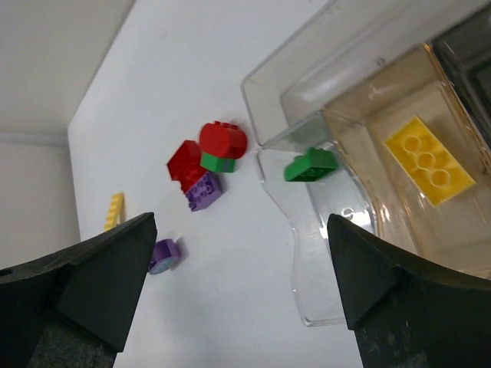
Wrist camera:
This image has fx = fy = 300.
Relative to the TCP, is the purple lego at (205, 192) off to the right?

no

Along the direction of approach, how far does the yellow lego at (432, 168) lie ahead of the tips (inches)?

2.6 in ahead.

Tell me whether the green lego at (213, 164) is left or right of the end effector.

Should be left.

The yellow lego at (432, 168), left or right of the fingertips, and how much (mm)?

Estimate: 135 mm right.

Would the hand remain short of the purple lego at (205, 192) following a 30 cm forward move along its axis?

no

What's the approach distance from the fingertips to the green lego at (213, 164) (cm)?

Roughly 18.0 cm.

